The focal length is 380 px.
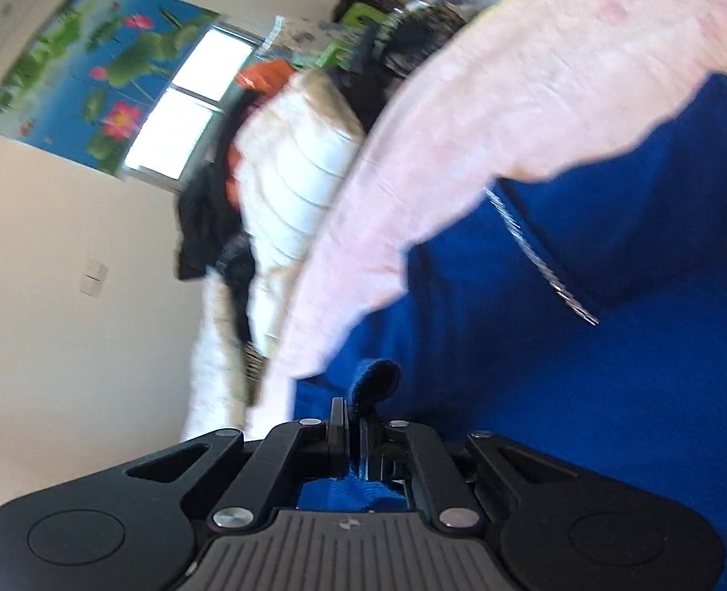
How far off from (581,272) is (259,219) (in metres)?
0.56

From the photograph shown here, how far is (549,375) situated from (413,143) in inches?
12.49

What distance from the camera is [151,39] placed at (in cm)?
163.6

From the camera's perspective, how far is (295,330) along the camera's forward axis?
581 mm

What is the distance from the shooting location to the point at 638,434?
0.407 feet

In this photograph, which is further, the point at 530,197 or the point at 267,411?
the point at 267,411

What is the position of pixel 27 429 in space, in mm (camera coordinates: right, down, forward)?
(-1842, 704, 1407)

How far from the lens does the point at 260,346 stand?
2.309ft

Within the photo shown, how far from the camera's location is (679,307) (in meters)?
0.13

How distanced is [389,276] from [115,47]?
236.8 cm

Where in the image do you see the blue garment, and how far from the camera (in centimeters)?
(559,383), 17.2 centimeters

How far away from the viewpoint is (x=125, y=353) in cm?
169.9

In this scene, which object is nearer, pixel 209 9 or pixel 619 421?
pixel 619 421

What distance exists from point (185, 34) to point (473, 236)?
2.40 metres

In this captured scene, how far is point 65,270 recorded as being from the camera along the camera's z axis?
5.041 feet

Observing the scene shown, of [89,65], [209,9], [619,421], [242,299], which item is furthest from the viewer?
[209,9]

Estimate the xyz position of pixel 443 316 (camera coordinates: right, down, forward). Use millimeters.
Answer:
(56, 14, 267)

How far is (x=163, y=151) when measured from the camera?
5.845 feet
